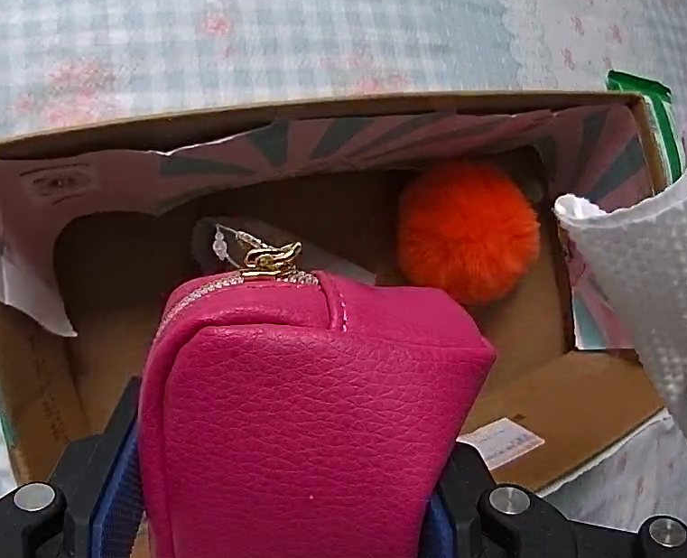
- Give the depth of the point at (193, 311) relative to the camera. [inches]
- I'd estimate 3.4 in.
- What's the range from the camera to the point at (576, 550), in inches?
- Depth: 2.7 in.
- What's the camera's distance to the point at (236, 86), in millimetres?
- The camera is 278 mm from the point at (236, 86).
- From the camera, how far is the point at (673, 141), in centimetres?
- It's about 37.6 cm away.
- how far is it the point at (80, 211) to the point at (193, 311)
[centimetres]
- About 17.1 cm, straight-line.
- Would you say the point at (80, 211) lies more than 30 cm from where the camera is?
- no
